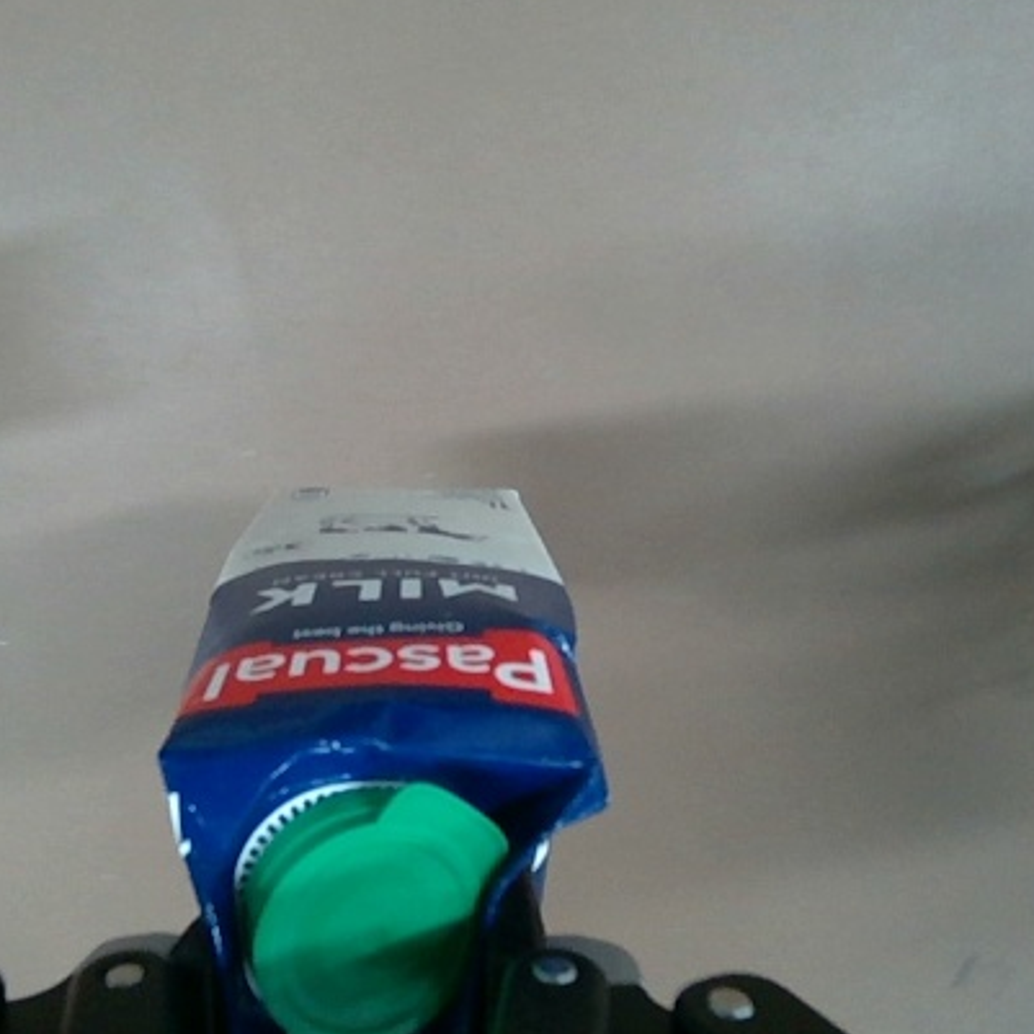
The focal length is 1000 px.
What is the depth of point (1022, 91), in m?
0.401
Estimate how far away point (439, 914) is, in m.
0.118
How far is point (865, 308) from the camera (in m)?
0.422
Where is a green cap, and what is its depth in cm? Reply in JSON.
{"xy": [362, 893], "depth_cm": 11.6}
